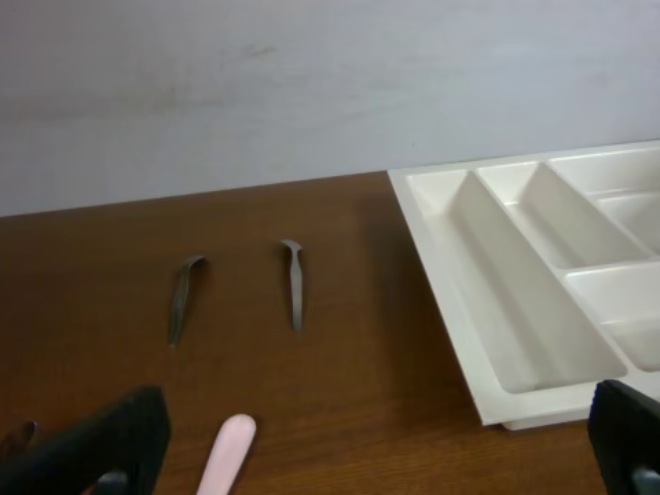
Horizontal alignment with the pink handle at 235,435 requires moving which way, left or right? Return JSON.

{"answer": "left"}

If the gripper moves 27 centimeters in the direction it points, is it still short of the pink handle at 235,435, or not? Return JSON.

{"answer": false}

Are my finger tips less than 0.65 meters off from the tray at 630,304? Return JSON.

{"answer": true}

